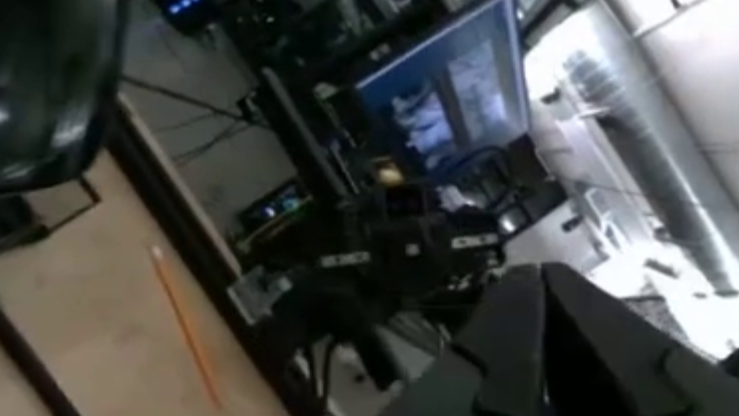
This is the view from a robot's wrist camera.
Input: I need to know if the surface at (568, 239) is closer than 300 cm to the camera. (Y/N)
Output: N
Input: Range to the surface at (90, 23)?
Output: About 12 cm from the camera.
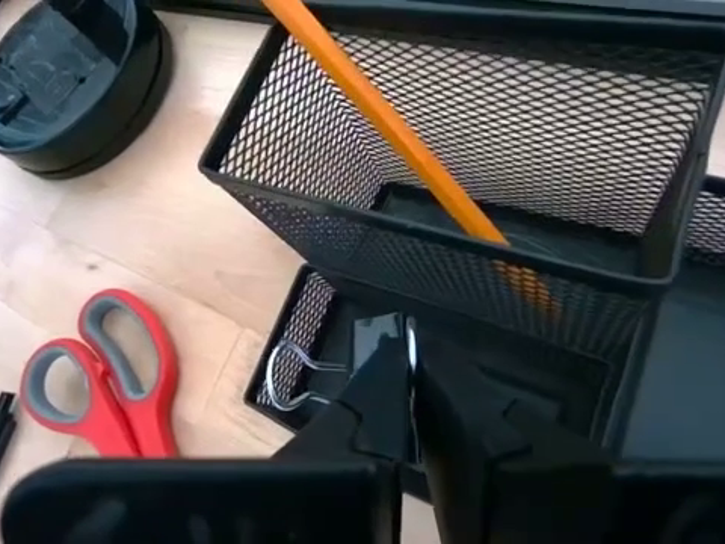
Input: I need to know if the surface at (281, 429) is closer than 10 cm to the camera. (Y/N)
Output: N
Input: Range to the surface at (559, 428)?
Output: About 7 cm from the camera.
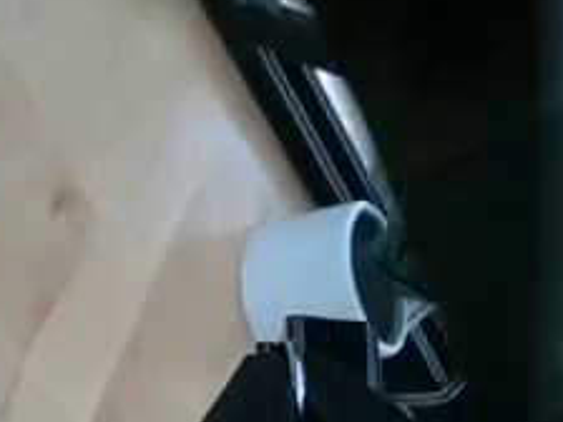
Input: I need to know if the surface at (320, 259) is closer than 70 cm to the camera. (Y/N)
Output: Y
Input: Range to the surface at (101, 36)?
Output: About 43 cm from the camera.
